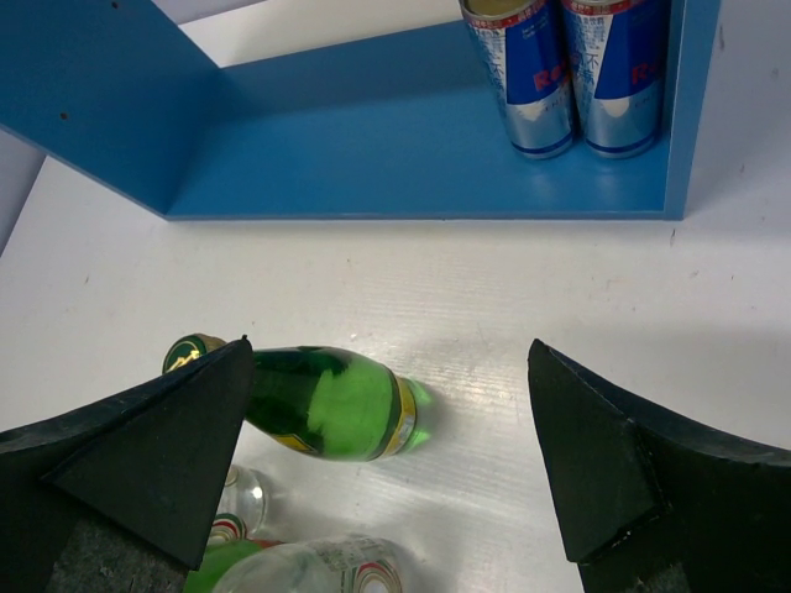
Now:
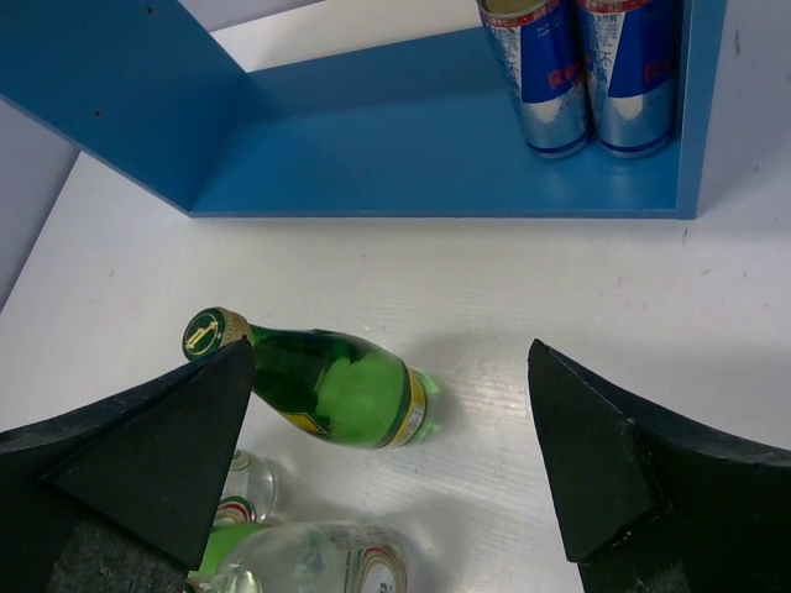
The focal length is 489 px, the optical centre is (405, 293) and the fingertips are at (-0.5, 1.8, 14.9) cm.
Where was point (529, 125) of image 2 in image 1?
[514, 126]
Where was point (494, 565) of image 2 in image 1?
[489, 574]
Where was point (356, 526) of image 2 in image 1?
[349, 542]
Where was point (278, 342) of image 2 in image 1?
[263, 364]
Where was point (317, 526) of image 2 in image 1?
[309, 547]
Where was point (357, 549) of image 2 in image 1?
[351, 568]
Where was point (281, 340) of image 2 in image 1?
[266, 361]
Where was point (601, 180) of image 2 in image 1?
[587, 181]
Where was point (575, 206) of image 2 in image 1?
[562, 208]
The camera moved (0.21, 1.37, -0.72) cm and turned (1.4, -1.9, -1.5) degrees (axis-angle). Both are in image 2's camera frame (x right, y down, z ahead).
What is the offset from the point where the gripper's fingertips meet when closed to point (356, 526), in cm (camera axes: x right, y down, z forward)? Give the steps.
Match in image 1: (349, 542)
Lens distortion: small
With the camera's turn undone = (349, 542) rotated by (-1.4, 1.9, 1.5) degrees = (358, 555)
Disparity in y = 555 - 526 = 29 px
Pixels from centre = 555 - 293 = 262 px
Depth = (focal length × move down - pixels from centre × move ahead) / disparity = (489 × 1.37 - 262 × (-0.72)) / 29 = (669.93 - (-188.64)) / 29 = 858.57 / 29 = 29.6 cm
Right of the camera ≈ -3.0 cm
Down from the camera ≈ 14.3 cm
From the fingertips = (right, down, depth) - fingertips = (-3.0, 14.3, 29.6) - (-0.5, 1.8, 14.9) = (-2.5, 12.5, 14.7) cm
Would the fingertips close on that exact spot? no
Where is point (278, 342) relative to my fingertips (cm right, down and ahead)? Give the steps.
Match in image 1: (263, 364)
Lens distortion: small
With the camera's turn undone = (263, 364) rotated by (-1.4, 1.9, 1.5) degrees = (278, 372)
Disparity in y = 372 - 342 = 30 px
Pixels from centre = 372 - 293 = 79 px
Depth = (focal length × move down - pixels from centre × move ahead) / disparity = (489 × 1.37 - 79 × (-0.72)) / 30 = (669.93 - (-56.88)) / 30 = 726.81 / 30 = 24.2 cm
Right of the camera = (x - centre x) × depth / focal length = (278 - 405) × 24.2 / 489 = -6.3 cm
Down from the camera = (y - centre y) × depth / focal length = (342 - 293) × 24.2 / 489 = 2.4 cm
From the fingertips = (right, down, depth) - fingertips = (-6.3, 2.4, 24.2) - (-0.5, 1.8, 14.9) = (-5.8, 0.6, 9.3) cm
Would the fingertips close on that exact spot? no
